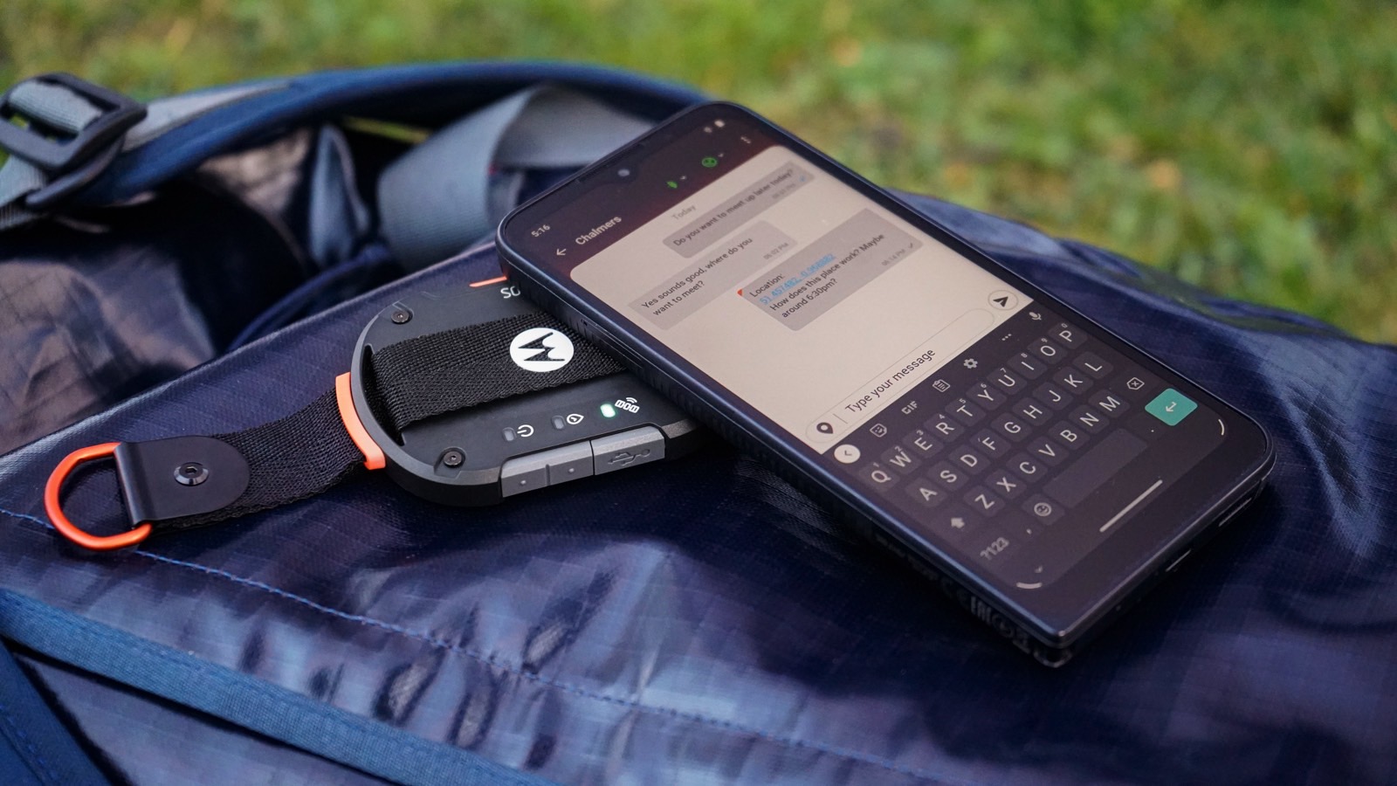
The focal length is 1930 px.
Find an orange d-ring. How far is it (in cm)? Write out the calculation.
Pixel: (65, 520)
Edges: (63, 459), (109, 550)
Size in the image = √((109 − 63)² + (550 − 459)²) = 102 px
True size ≈ 2.3 cm
Distance = focal length × true size ÷ size in the image = 1930 × 2.3 ÷ 102 = 43.5 cm
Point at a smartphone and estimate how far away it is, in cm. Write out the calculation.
Pixel: (889, 371)
Edges: (559, 186), (1196, 544)
Size in the image = √((1196 − 559)² + (544 − 186)²) = 731 px
True size ≈ 17.3 cm
Distance = focal length × true size ÷ size in the image = 1930 × 17.3 ÷ 731 = 45.7 cm
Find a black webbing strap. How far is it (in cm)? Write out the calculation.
Pixel: (326, 431)
Edges: (58, 527), (581, 339)
Size in the image = √((581 − 58)² + (527 − 339)²) = 556 px
True size ≈ 13.0 cm
Distance = focal length × true size ÷ size in the image = 1930 × 13.0 ÷ 556 = 45.1 cm
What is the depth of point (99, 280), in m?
0.51
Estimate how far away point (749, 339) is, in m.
0.46
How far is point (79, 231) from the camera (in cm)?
51.7
